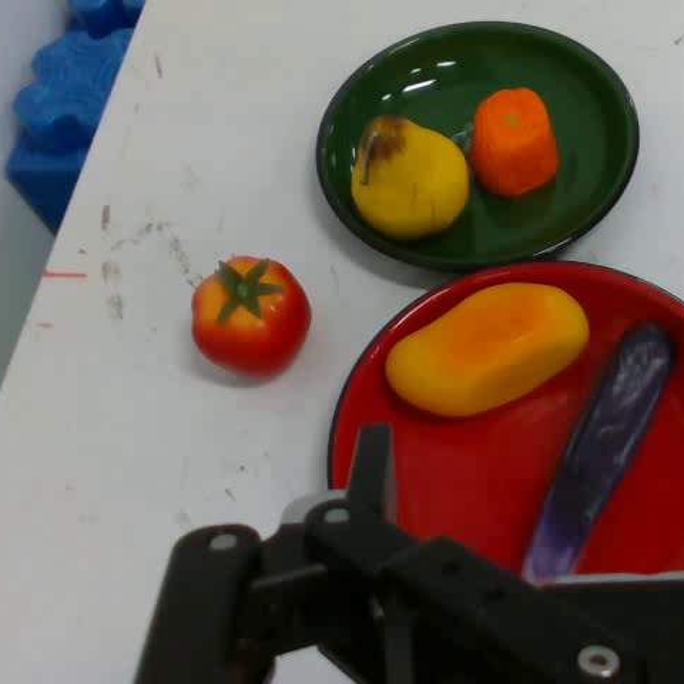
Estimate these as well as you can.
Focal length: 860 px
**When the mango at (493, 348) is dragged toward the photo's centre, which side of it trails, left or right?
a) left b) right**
b

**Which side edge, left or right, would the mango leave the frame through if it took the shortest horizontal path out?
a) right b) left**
a

